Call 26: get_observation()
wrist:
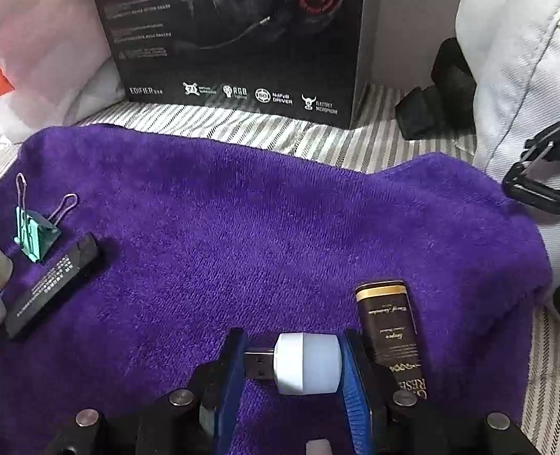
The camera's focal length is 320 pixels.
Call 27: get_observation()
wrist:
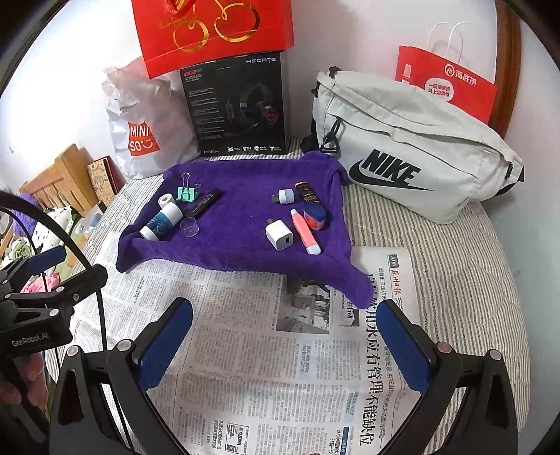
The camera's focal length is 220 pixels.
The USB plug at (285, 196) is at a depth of 332 millimeters.
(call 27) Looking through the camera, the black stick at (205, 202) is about 347 millimeters away.
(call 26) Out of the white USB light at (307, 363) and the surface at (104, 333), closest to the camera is the white USB light at (307, 363).
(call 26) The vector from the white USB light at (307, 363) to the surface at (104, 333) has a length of 101 millimeters.
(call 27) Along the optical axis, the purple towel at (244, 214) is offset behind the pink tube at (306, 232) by 45 millimeters.
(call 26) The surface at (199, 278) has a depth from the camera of 146 millimeters.
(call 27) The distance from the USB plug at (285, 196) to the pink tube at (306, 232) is 74 millimeters.
